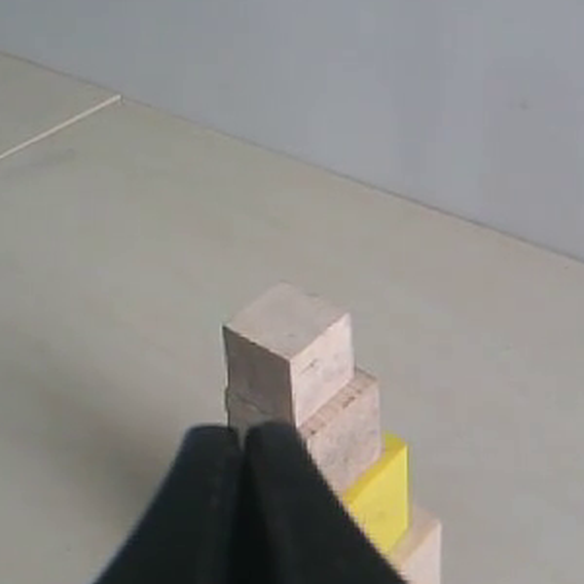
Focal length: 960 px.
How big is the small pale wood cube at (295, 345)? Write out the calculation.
Physical span ≈ 6.2 cm
Opposite edges: (238, 396), (339, 308)
Apparent span = sqrt((339 - 238)^2 + (396 - 308)^2) = 134 px
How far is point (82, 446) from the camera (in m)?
0.661
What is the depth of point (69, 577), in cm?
57.9
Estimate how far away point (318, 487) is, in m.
0.096
